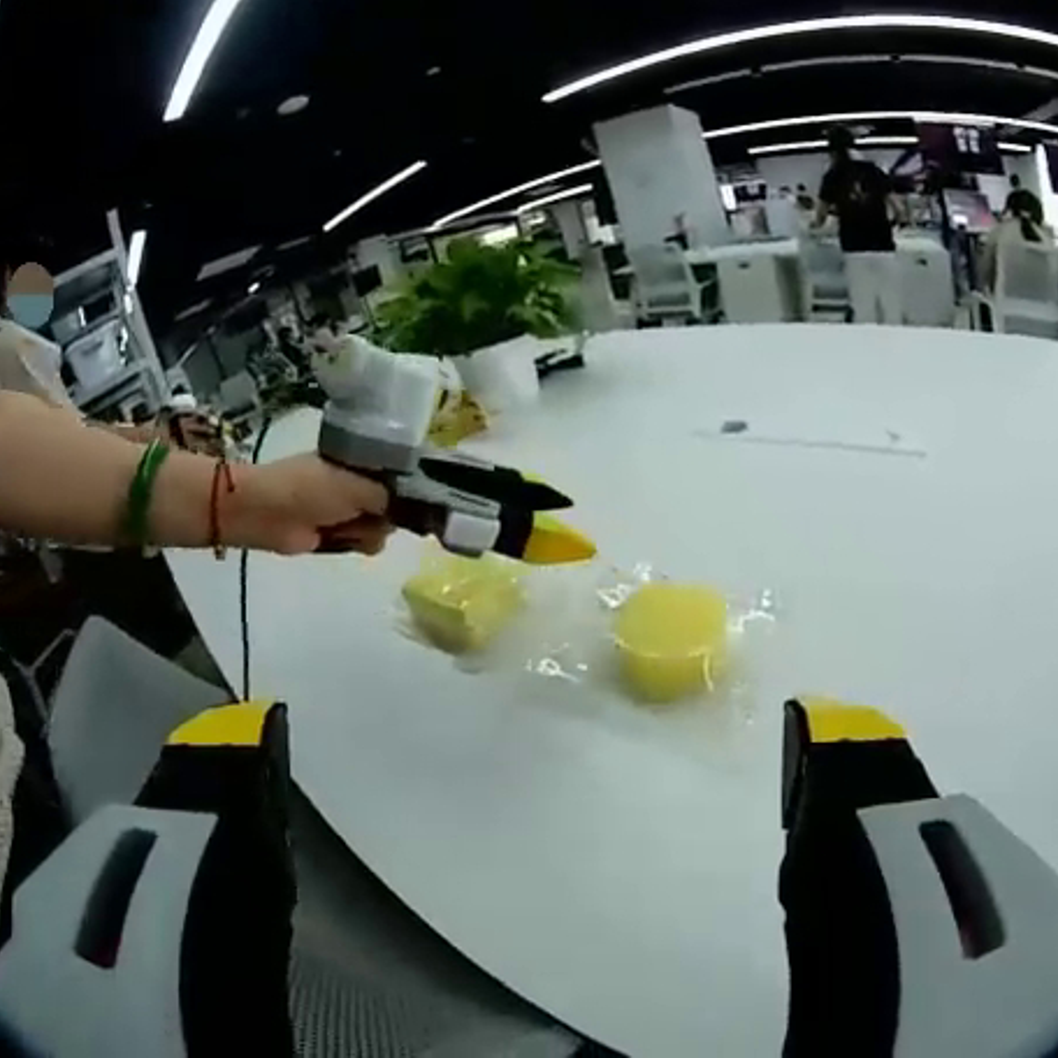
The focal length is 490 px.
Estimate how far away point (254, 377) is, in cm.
499.9
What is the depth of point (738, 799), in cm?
21.0
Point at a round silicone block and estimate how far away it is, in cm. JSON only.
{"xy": [669, 636], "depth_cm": 28.7}
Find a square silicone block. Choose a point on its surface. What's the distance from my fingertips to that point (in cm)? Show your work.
Where the fingertips would meet: at (575, 694), depth ≈ 12.8 cm
Square silicone block: at (462, 599), depth ≈ 37.2 cm
Forward = object depth − fingertip depth = 37.2 − 12.8 = 24.4 cm
Right of the fingertips ≈ -6.7 cm
Down from the fingertips ≈ 2.7 cm
Total distance = √(forward² + right² + down²) = √(24.4² + (-6.7)² + 2.7²) = 25.4 cm
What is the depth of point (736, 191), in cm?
473.5
